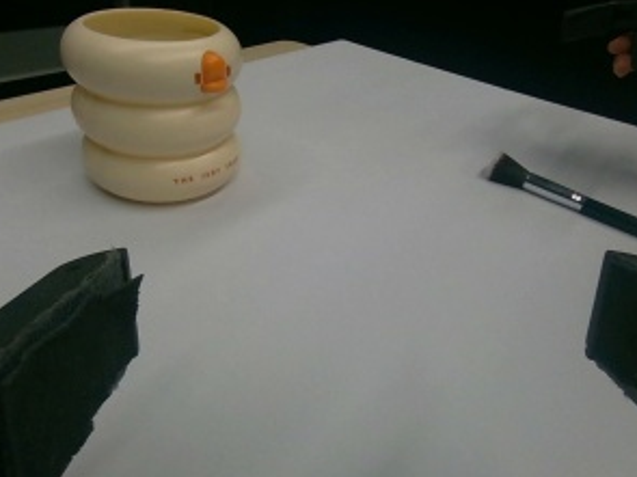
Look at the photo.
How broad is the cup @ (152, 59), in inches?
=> 3.9 in
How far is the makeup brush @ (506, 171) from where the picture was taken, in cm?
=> 37.9 cm
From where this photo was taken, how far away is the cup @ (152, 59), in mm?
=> 247 mm
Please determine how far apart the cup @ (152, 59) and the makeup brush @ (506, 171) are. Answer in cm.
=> 27.7 cm
